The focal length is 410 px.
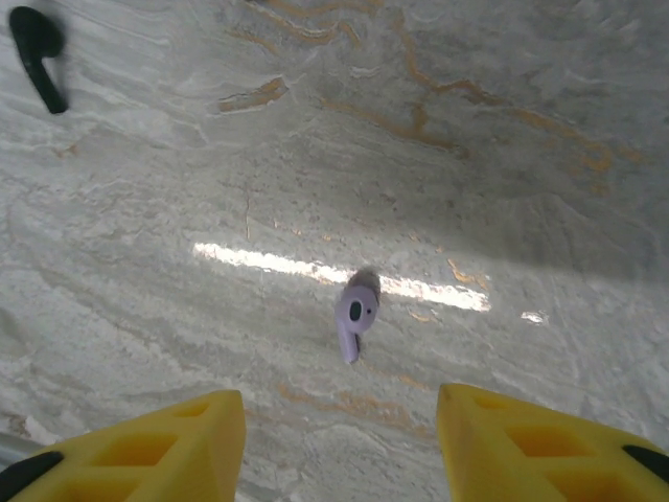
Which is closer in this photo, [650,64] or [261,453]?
[650,64]

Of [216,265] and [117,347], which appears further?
[117,347]

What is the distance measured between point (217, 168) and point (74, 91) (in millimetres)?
60

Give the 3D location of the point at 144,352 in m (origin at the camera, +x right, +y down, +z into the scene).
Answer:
(-0.086, 0.045, 0.182)

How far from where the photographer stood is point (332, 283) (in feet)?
0.479

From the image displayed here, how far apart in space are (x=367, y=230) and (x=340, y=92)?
44mm

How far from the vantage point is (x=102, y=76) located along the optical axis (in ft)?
0.459

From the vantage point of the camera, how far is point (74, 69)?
0.465 ft

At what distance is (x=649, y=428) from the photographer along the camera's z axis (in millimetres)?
136

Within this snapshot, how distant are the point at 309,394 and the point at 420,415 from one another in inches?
1.76

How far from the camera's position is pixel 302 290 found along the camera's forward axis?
0.150 metres

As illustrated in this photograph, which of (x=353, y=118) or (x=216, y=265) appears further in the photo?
(x=216, y=265)

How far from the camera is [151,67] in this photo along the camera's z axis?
0.134 meters

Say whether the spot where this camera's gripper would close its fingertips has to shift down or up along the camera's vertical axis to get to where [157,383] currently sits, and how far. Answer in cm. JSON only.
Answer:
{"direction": "down", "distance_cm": 2.5}

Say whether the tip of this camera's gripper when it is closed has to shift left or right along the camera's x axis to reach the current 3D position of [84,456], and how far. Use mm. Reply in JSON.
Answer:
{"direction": "left", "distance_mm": 40}

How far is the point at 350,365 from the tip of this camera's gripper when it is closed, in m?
0.064

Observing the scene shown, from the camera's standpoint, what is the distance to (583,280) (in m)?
0.124

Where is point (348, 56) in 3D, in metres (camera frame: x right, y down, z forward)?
(0.004, -0.057, 0.119)

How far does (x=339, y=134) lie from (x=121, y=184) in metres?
0.087

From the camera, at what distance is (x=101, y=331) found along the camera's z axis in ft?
0.603

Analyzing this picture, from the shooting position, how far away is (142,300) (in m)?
0.171

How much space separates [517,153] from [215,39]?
9.8 centimetres

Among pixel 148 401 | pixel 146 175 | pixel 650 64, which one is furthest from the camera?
pixel 148 401

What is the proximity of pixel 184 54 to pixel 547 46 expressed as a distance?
107 mm

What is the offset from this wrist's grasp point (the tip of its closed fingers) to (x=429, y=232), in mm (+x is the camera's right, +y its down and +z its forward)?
(29, -41, 38)

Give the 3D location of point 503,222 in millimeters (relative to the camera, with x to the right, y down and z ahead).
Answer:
(51, -9, 124)

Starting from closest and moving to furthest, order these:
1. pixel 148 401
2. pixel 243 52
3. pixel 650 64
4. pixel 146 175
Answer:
pixel 650 64, pixel 243 52, pixel 146 175, pixel 148 401
